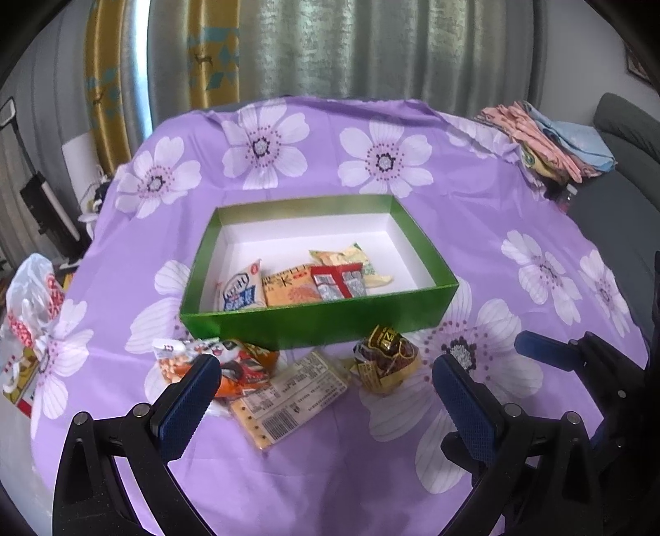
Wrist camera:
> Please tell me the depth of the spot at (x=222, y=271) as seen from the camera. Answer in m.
roughly 0.337 m
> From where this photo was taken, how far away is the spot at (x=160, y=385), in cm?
roughly 20.9 cm
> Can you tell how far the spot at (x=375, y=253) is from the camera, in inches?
roughly 14.6 in
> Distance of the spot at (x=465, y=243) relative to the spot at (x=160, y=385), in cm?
roughly 48.7 cm
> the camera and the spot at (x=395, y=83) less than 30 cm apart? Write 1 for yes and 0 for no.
0
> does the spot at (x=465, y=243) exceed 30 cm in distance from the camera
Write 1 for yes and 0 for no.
1
